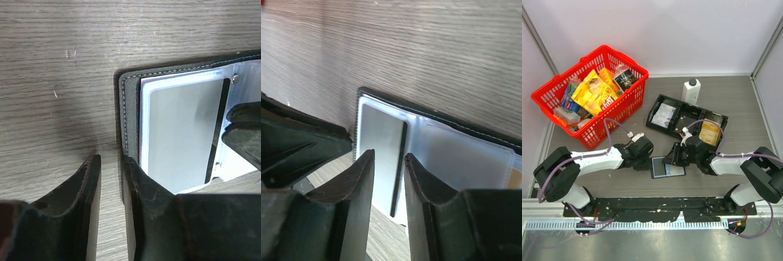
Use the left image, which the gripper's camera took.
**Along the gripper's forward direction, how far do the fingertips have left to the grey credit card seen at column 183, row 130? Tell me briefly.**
The grey credit card seen at column 183, row 130: 0.020 metres.

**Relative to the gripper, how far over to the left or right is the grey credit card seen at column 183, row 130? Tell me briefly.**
Estimate: 0.048 metres to the right.

